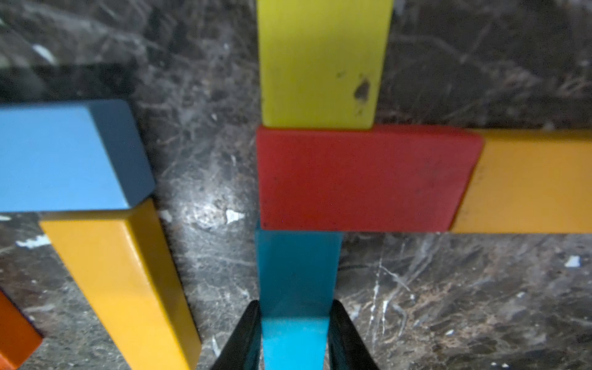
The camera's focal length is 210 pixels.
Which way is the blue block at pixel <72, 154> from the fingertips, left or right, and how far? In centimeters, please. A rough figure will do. left 6 cm
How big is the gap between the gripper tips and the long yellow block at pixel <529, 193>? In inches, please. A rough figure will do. 4 in
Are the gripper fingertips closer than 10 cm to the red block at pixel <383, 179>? yes
